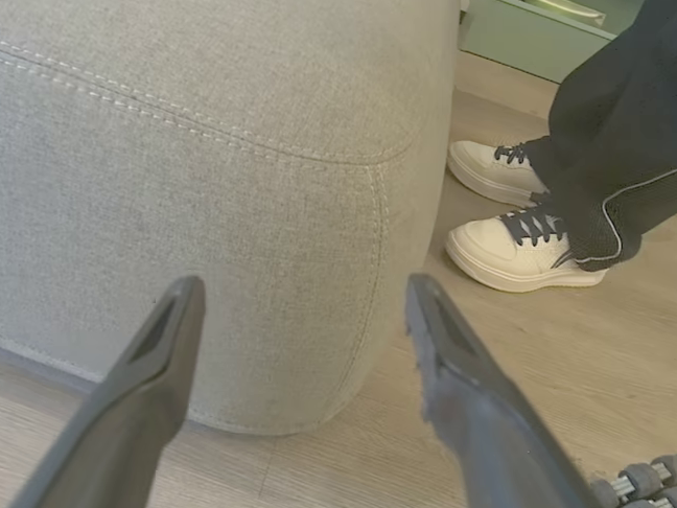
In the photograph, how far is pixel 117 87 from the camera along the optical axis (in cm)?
25.5

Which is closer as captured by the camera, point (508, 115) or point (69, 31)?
point (69, 31)

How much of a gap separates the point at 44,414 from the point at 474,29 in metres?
1.447

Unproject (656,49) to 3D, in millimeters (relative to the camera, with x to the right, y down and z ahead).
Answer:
(365, -235, 585)

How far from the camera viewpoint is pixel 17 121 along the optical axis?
0.257 metres

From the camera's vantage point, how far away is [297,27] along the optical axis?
0.310 metres

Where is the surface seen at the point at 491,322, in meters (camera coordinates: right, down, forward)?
(0.212, 0.096, 0.732)

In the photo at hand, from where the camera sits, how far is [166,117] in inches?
10.11

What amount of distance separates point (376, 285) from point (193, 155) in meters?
0.131

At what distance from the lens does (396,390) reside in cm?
60.0

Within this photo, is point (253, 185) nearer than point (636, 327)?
Yes

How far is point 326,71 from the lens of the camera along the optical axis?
293mm

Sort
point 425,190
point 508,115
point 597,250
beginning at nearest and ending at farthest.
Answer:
point 425,190, point 597,250, point 508,115

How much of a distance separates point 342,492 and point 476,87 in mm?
1139

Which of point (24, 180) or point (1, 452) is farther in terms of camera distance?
point (1, 452)

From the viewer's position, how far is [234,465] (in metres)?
0.485

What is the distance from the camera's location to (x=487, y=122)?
1.214 meters

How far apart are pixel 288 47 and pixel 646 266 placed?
89.2 centimetres

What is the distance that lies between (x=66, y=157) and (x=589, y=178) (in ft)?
2.190

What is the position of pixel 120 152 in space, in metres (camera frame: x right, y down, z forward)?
(-0.113, -0.052, 0.259)

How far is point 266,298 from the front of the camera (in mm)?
292

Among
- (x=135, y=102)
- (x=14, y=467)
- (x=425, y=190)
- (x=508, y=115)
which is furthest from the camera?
(x=508, y=115)

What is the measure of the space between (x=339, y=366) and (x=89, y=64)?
233mm
